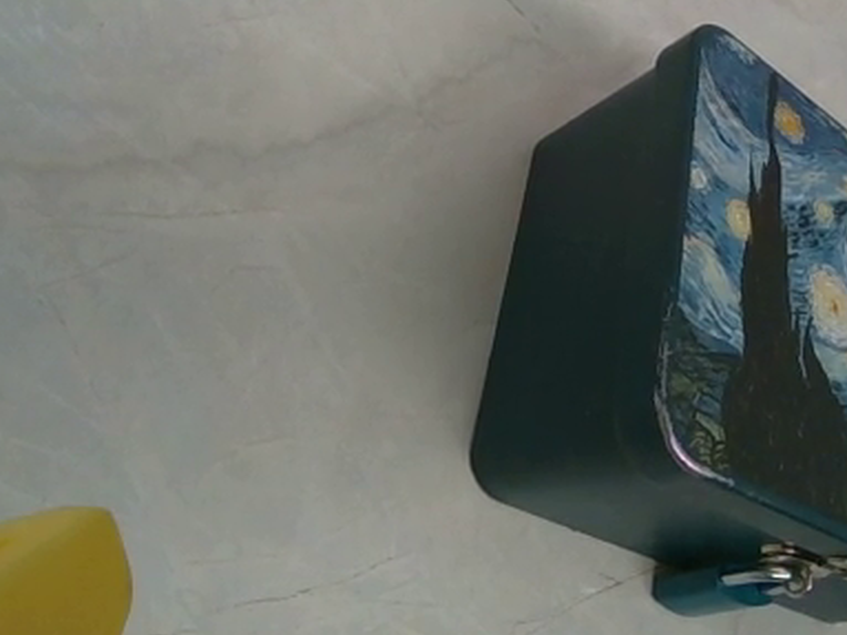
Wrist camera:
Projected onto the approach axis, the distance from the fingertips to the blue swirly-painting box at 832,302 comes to 5.3 inches.
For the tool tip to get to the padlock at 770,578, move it 2.3 inches to the right, 4.6 inches down and 4.0 inches forward.
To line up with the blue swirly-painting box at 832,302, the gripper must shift right.
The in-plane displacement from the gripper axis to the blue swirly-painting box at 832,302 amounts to 3.0 inches to the right and 1.9 inches down.
